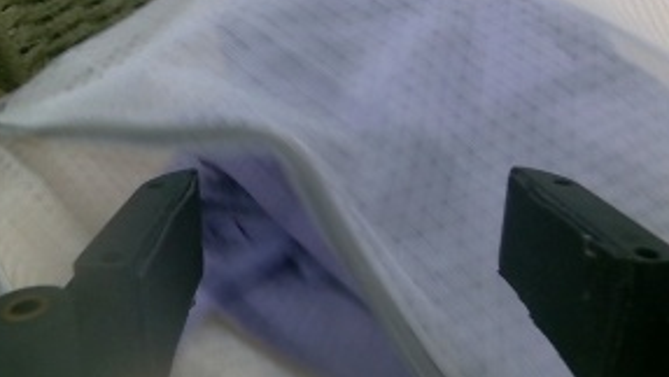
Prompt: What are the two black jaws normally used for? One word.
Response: Gripping

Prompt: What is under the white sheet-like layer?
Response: A purple piece of fabric is under the white layer.

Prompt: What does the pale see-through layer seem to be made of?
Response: Thin mesh fabric

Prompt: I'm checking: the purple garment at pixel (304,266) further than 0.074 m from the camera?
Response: yes

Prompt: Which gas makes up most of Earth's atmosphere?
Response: Nitrogen

